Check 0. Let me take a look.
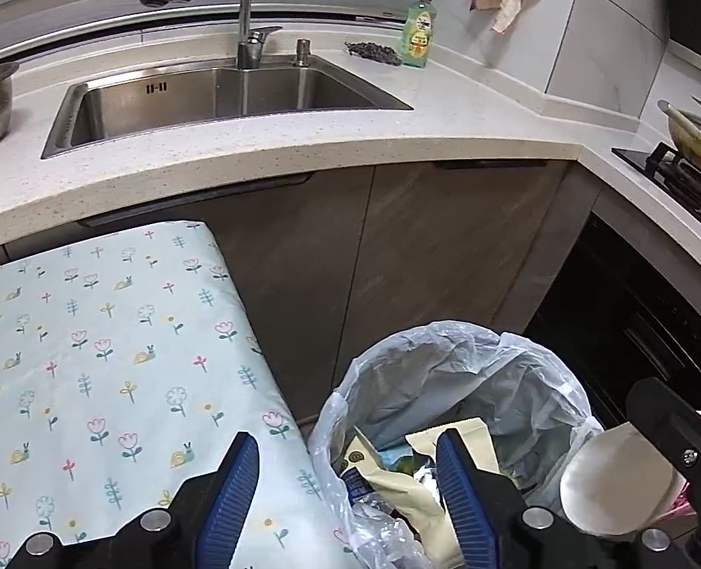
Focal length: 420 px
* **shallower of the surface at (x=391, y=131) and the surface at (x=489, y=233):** The surface at (x=391, y=131).
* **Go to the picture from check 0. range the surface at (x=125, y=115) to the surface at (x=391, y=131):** 0.586 metres.
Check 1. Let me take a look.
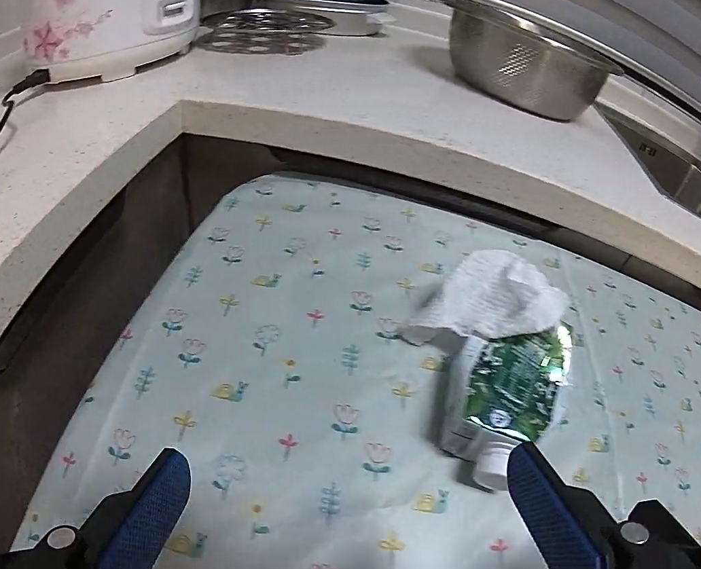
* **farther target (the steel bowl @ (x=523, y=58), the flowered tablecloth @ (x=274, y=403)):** The steel bowl.
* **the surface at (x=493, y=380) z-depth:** 0.234 metres.
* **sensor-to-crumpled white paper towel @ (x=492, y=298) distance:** 0.264 metres.
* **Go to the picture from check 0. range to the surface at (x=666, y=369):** 0.688 metres.
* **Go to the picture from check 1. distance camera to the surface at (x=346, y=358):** 0.270 metres.
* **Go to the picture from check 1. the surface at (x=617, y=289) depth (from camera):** 0.373 metres.
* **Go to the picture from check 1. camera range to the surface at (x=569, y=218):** 0.369 metres.
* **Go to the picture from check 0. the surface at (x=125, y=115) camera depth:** 0.751 metres.
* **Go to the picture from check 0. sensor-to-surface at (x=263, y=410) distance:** 0.290 metres.
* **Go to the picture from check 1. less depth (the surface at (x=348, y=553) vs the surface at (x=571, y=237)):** The surface at (x=348, y=553).
